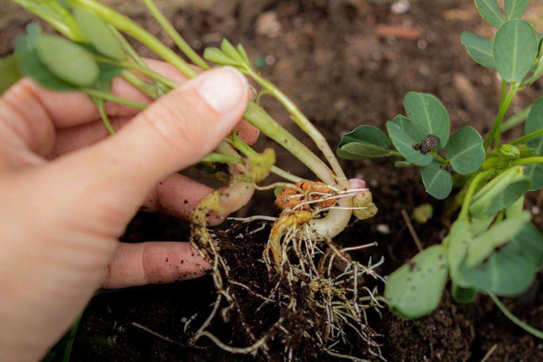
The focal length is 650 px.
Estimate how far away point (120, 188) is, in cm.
17.4
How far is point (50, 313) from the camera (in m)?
0.177
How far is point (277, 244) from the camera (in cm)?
22.7
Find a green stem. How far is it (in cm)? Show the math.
Pixel: (303, 124)
Opposite edges: (250, 68), (346, 184)
Size in pixels = √((346 - 250)² + (184 - 68)²) = 151 px
Real size ≈ 5.1 cm
Depth = focal length × real size / size in pixels = 650 × 5.1 / 151 = 22.0 cm
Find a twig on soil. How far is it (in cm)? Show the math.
Pixel: (156, 334)
Opposite edges: (130, 322), (186, 346)
Size in pixels = √((186 - 130)² + (346 - 322)²) = 61 px
Real size ≈ 2.1 cm
Depth = focal length × real size / size in pixels = 650 × 2.1 / 61 = 22.4 cm
